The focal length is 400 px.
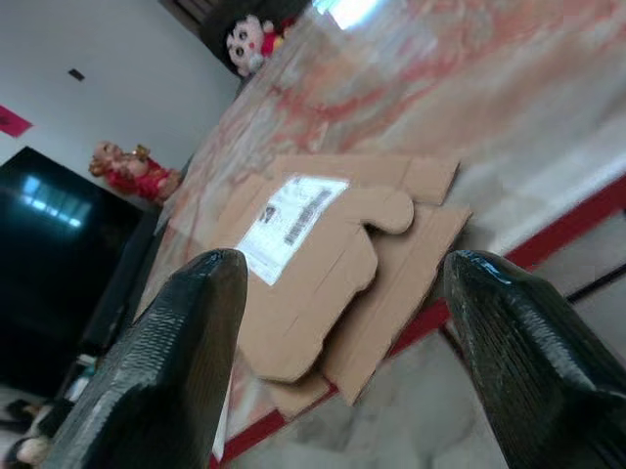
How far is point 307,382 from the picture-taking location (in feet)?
0.678

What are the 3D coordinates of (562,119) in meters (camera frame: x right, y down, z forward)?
(0.110, -0.051, 0.172)

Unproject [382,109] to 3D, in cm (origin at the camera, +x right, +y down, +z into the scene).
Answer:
(5.5, -9.9, 31.3)

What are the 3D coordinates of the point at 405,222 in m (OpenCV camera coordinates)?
(0.048, -0.007, 0.206)

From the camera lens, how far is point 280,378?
21.1 centimetres

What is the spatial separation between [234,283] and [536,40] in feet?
0.724

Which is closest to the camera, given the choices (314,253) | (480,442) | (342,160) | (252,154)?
(314,253)

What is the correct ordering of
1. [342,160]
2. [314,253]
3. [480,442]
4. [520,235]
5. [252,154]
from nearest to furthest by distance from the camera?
[520,235] < [314,253] < [342,160] < [252,154] < [480,442]

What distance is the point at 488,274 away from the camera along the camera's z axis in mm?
78

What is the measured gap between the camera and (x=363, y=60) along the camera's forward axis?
0.410m

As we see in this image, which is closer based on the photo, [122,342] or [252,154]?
[122,342]

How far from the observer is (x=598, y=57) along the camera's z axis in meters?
0.176

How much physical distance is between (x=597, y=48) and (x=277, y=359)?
0.722ft

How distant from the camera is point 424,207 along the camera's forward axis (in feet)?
0.679

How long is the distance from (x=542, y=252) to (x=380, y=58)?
281 mm

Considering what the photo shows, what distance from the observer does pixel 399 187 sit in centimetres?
23.4

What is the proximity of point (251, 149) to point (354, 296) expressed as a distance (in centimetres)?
40.3

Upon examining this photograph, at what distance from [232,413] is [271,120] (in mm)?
422

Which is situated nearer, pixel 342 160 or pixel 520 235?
pixel 520 235

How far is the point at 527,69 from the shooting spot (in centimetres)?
20.7

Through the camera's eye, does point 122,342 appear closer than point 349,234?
Yes

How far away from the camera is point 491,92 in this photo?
22.0cm

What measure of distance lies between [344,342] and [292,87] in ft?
1.532
